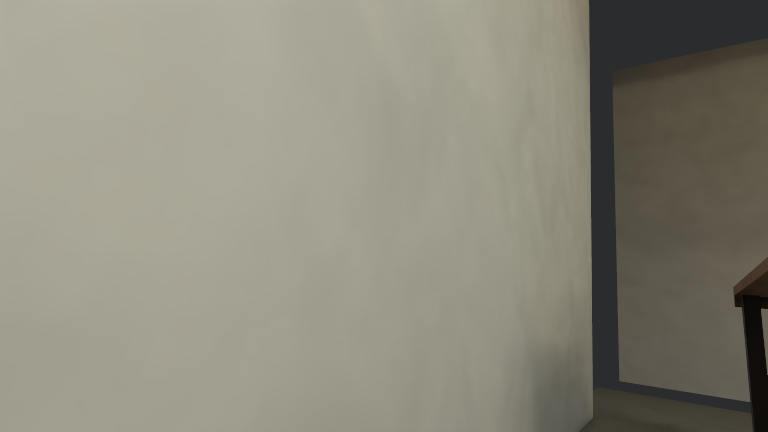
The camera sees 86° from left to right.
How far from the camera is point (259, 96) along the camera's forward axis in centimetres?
54.6

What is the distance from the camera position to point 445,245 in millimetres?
987

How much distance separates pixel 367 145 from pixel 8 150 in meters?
0.498

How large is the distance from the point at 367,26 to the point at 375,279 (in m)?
0.465

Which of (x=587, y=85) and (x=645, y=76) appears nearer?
(x=587, y=85)

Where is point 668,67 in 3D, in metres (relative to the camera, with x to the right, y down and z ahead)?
(3.800, -1.983, 5.488)

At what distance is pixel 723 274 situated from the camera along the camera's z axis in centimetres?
465.2

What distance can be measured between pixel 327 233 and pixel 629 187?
5810 mm

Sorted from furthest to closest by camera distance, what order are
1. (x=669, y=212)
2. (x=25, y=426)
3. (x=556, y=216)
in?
(x=669, y=212) → (x=556, y=216) → (x=25, y=426)

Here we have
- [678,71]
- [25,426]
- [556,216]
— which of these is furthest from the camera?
[678,71]

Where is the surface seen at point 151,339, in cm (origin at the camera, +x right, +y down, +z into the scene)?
(-23.8, 12.6, 42.0)

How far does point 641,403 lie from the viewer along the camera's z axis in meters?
3.441

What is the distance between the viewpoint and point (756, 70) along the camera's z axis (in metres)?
4.942

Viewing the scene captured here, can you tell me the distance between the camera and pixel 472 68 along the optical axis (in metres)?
1.179

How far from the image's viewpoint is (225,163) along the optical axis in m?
0.500

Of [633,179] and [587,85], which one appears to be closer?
[587,85]

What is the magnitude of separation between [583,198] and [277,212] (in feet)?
8.512

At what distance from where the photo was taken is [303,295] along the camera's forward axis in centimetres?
59.7

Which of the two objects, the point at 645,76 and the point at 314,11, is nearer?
the point at 314,11

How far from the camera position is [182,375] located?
0.445 meters

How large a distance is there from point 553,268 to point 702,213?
4.246 m

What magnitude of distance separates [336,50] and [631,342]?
558.4 centimetres

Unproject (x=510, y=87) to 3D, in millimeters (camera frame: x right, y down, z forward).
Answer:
(454, -461, 1475)
